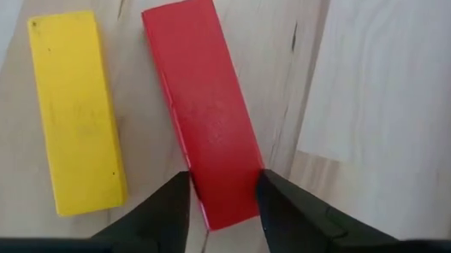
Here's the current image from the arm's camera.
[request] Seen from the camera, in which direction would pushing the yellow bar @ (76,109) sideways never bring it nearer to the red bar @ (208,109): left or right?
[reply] left
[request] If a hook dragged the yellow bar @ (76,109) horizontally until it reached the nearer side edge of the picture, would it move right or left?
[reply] left
